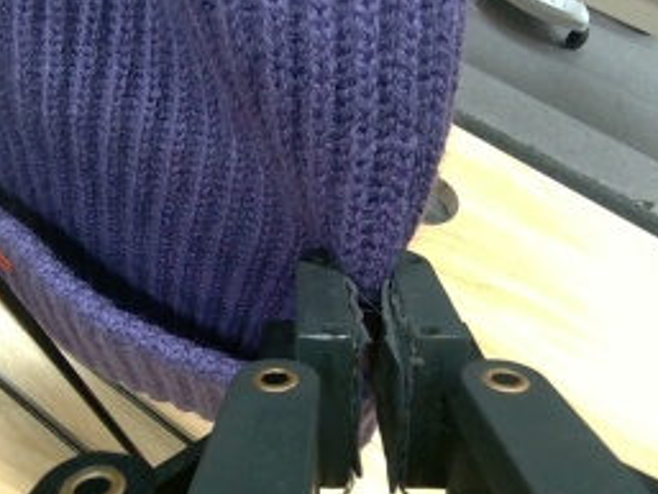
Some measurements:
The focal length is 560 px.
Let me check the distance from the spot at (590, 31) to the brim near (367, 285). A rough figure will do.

About 7 feet.

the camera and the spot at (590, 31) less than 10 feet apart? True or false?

True.

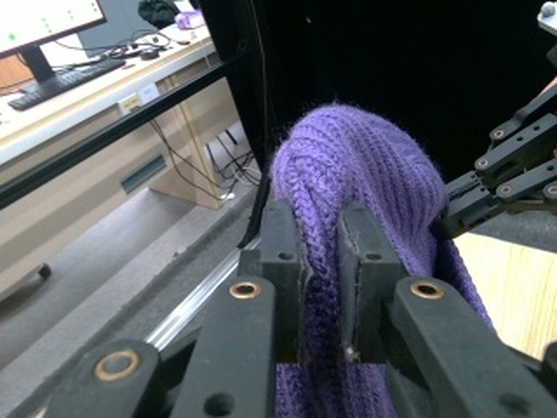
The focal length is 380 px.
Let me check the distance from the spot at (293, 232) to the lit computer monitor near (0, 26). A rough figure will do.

About 6 feet.

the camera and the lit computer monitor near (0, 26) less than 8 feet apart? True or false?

True.

